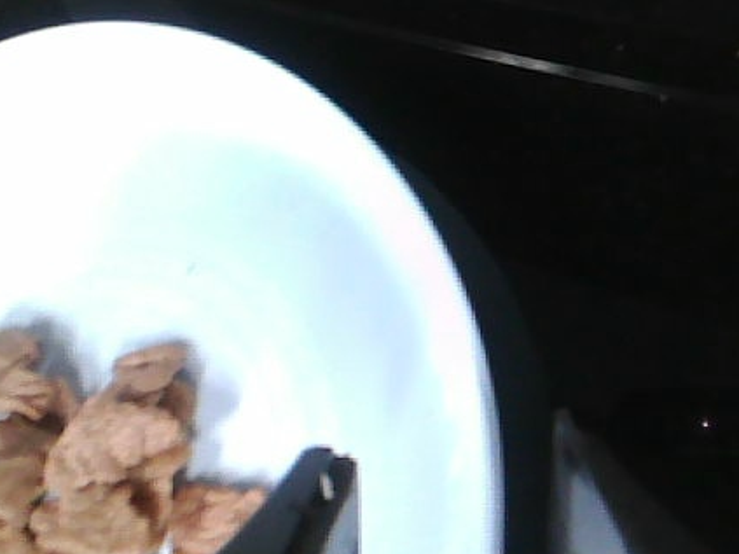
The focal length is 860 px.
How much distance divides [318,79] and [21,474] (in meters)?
0.10

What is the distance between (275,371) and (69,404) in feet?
0.16

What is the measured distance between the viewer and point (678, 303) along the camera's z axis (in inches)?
6.02

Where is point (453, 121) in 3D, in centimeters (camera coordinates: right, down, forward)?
(1.7, -3.2, 17.4)

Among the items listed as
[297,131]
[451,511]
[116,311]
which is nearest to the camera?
[451,511]

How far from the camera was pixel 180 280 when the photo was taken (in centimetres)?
19.0

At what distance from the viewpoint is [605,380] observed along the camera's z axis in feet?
0.51

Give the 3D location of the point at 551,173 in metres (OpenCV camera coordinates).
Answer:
(0.035, -0.020, 0.165)

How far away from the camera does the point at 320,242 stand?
0.557 ft

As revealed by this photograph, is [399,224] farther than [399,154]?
No

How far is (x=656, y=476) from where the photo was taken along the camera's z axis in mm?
149

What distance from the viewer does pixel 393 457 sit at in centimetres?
15.6

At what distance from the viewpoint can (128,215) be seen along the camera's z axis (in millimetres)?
197

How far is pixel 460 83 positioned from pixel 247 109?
43 mm

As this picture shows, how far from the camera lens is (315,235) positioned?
0.558ft

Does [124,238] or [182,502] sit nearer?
[182,502]

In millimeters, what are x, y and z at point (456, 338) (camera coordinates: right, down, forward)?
(14, 10, 141)

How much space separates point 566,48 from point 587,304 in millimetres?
51

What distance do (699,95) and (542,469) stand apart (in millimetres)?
75

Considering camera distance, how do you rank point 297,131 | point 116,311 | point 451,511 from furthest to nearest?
point 116,311 > point 297,131 > point 451,511

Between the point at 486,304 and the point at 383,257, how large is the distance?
0.02m

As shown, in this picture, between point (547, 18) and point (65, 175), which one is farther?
point (65, 175)

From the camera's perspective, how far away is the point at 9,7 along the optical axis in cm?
22.5
